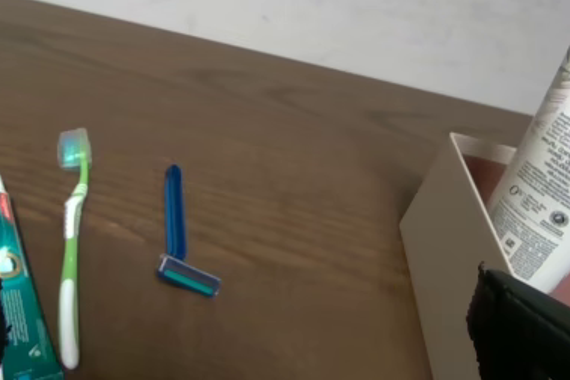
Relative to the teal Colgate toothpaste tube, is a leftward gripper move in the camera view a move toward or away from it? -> toward
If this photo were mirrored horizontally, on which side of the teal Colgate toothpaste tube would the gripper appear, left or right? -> left
